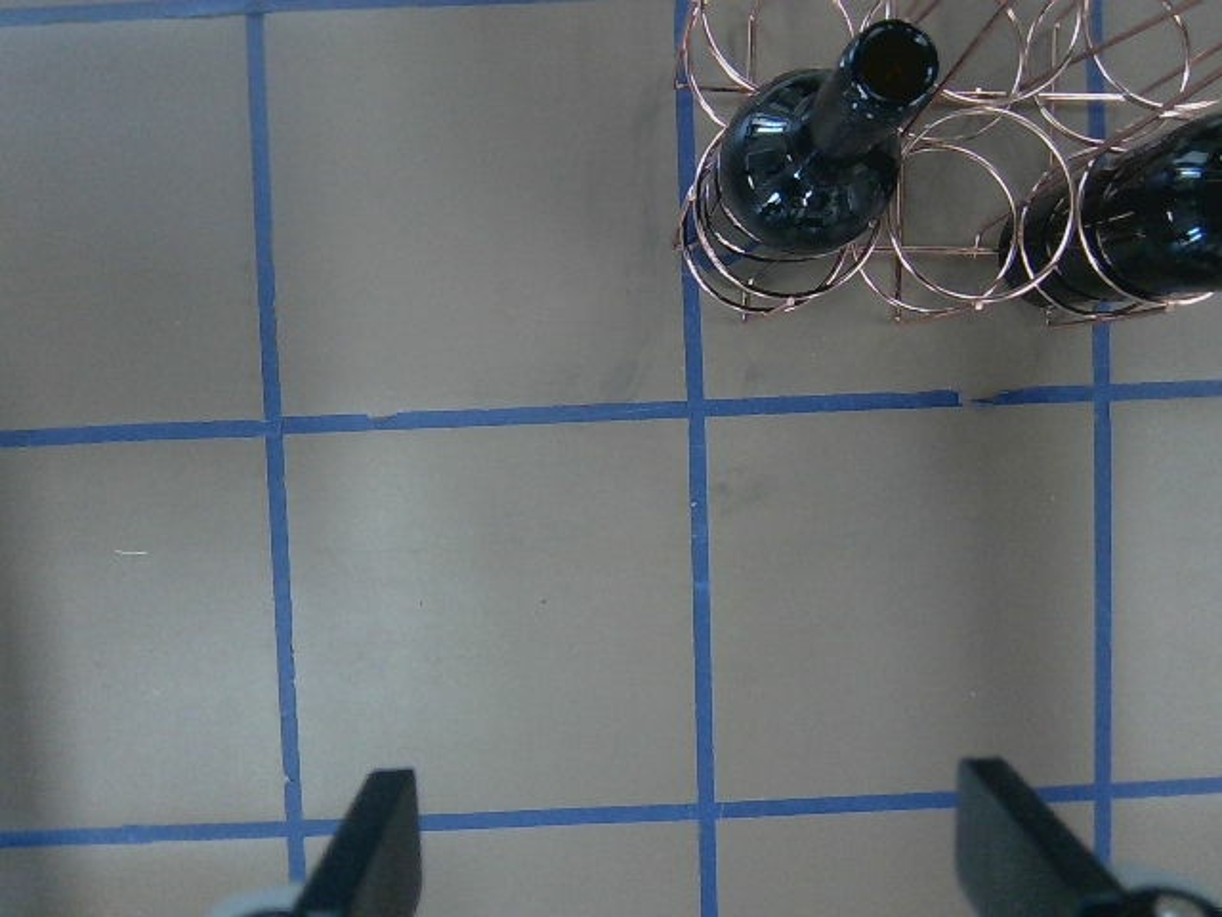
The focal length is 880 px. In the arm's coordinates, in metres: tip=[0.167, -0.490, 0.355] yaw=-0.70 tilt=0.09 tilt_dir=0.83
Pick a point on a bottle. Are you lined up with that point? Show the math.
Bottle: pixel (808, 157)
Spot straight below the gripper: (636, 558)
Offset right in the image ≈ 0.060 m
Offset up in the image ≈ 0.167 m
Image right, in the arm's axes = (cos(yaw), sin(yaw)) = (cos(-0.70), sin(-0.70)) = (0.765, -0.644)
Image up, in the arm's axes = (-sin(yaw), cos(yaw)) = (0.644, 0.765)
Move = offset right · image right + offset up · image up = 0.060 · (0.765, -0.644) + 0.167 · (0.644, 0.765) = (0.153, 0.089) m
Target = tip + move = (0.167, -0.490) + (0.153, 0.089) = (0.320, -0.401) m
Length of the move = √(0.153² + 0.089²) = 0.177 m
Lined up (within 0.02 m)? 0.177 ≥ 0.02, so no
